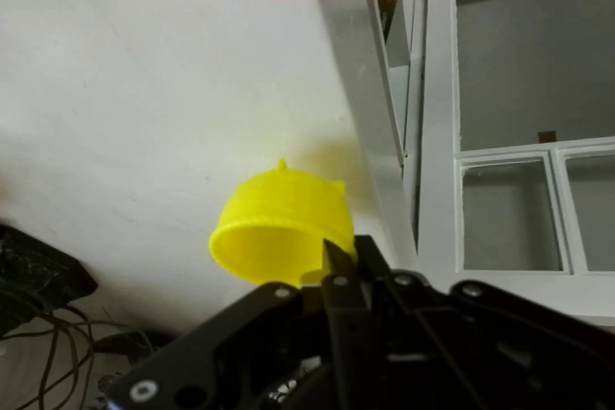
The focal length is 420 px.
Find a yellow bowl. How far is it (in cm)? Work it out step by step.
Position in the image: (286, 212)
Edge pixels: (226, 205), (356, 255)
Apparent size = sqrt((356 - 226)^2 + (255 - 205)^2) = 139 px
Real size ≈ 5.0 cm
Depth = focal length * real size / apparent size = 420 * 5.0 / 139 = 15.1 cm
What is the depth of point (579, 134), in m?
0.668
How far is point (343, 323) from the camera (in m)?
0.099
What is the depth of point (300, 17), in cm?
12.7
